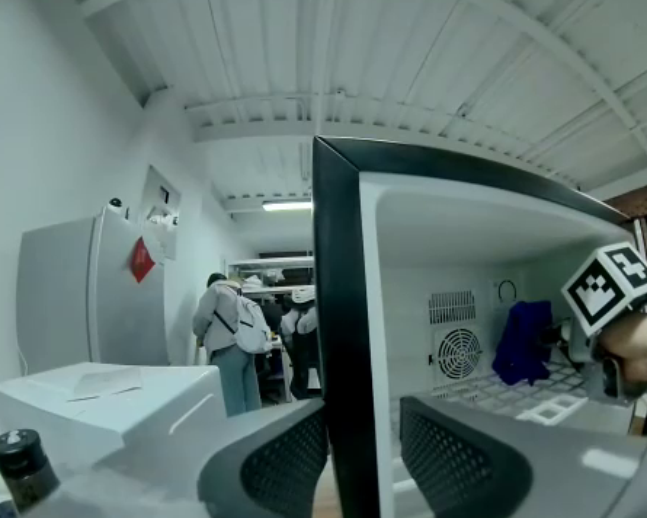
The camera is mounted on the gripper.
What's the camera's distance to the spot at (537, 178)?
0.11 m.

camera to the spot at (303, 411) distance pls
0.08 m.

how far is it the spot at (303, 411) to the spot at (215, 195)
3.55 m.

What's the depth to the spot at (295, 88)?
1.72 m.

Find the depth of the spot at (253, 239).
4.00 m.

